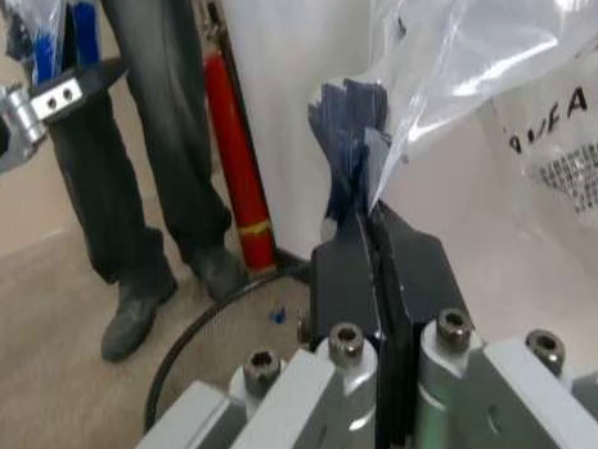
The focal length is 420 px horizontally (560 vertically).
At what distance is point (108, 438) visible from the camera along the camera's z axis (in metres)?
0.759

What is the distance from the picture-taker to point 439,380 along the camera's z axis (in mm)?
86

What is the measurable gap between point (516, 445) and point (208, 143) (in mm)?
934

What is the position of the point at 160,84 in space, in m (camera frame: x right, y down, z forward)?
(-0.272, -0.206, 0.828)

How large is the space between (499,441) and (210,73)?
0.962m

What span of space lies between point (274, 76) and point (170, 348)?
1.603 feet

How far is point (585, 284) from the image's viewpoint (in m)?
0.451

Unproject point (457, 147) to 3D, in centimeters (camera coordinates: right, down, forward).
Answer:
(20.8, -7.6, 53.5)

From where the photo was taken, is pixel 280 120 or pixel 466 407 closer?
pixel 466 407

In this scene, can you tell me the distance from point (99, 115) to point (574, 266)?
936 mm

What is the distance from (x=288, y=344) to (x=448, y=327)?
774mm

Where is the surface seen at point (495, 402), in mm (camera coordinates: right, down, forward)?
(36, 24, 73)

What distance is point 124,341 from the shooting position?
93.4cm

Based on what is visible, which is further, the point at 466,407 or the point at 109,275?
the point at 109,275

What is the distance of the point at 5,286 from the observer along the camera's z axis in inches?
57.62

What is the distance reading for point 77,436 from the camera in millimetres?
781

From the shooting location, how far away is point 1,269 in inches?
63.37

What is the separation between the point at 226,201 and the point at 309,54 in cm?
46.4

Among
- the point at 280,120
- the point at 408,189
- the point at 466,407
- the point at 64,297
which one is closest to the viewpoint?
the point at 466,407

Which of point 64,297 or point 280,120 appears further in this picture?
point 64,297

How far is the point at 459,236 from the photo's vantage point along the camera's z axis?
57.8 cm

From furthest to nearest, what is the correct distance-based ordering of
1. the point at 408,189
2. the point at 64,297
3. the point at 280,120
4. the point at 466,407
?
the point at 64,297 > the point at 280,120 > the point at 408,189 > the point at 466,407

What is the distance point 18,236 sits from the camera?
1719mm
